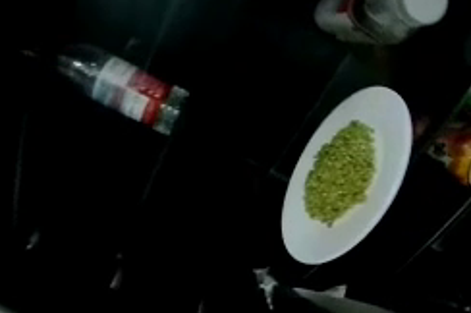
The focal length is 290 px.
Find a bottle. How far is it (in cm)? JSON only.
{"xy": [109, 80], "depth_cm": 33.5}
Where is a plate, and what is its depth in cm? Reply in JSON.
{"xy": [311, 240], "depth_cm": 21.3}
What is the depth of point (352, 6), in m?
0.23
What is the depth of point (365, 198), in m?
0.18
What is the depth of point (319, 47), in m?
0.34
